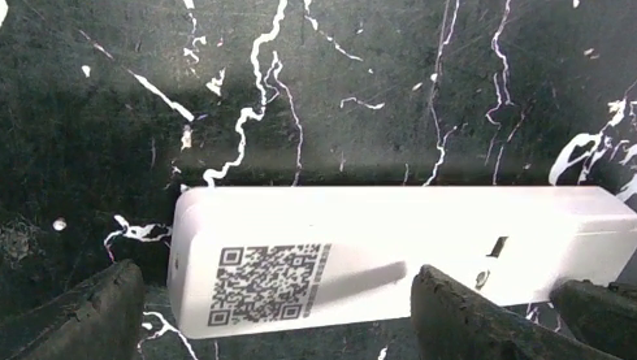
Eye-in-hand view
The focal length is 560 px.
Query: does the spot at pixel (130, 143) sit closer to the lens than the spot at pixel (341, 178) does
Result: yep
Query: The spot at pixel (623, 322) or the spot at pixel (144, 90), farther from camera?
Result: spot at pixel (623, 322)
Query: camera to the spot at pixel (415, 321) distance pls
Give it in mm. Digits only.
Result: 149
Query: distance from camera to the spot at pixel (111, 44), in mm? Digits only.
Result: 121
Query: What's the depth of the spot at pixel (495, 251) in this frame, in mm? Digits only.
Result: 166
